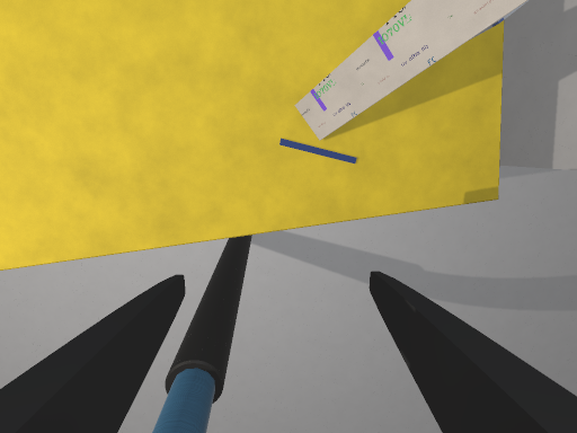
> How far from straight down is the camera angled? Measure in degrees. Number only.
13
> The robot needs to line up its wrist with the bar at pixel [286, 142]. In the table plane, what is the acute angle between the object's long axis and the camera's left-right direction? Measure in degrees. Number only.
14
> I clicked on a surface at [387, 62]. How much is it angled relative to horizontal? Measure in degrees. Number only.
47
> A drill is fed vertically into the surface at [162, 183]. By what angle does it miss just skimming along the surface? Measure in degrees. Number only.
90
